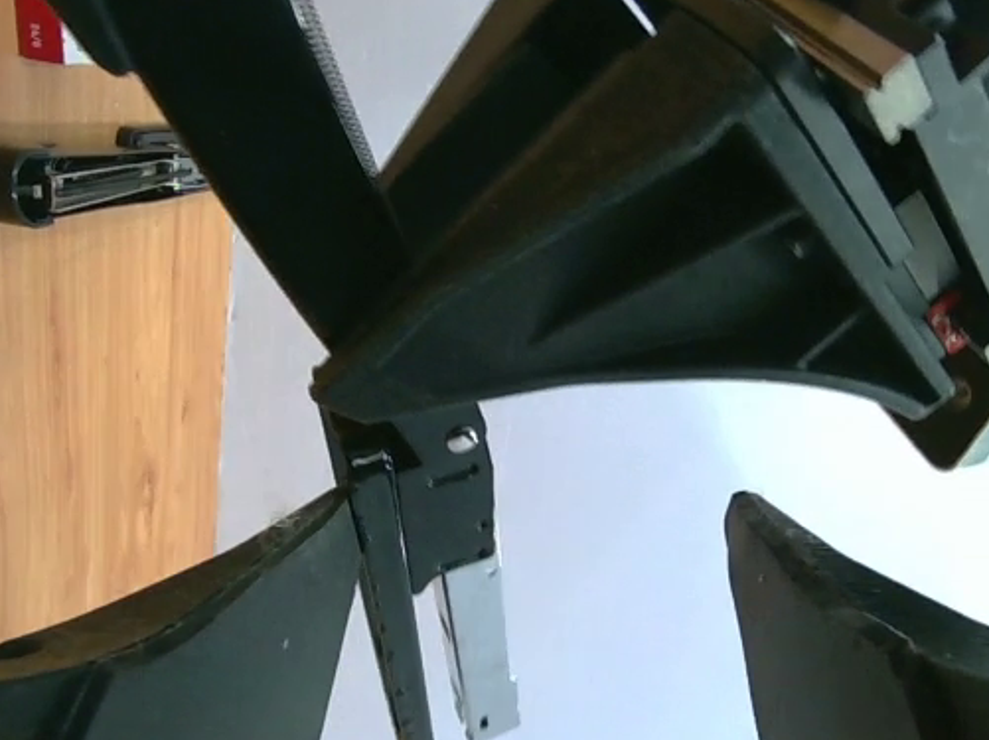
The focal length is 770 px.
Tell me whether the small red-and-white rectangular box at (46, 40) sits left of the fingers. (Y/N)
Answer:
Y
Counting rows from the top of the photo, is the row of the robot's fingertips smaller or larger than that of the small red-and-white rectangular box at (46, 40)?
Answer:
larger
